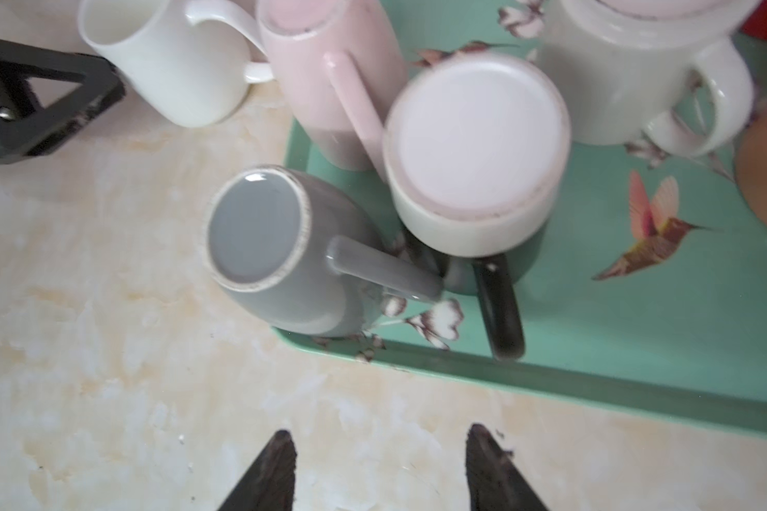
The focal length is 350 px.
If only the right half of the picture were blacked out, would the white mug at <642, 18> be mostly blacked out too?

Yes.

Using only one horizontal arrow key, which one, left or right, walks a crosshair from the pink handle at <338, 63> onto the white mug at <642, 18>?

Right.

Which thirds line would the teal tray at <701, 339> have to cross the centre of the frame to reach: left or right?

Left.

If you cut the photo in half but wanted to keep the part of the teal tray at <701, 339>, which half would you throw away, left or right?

Left.

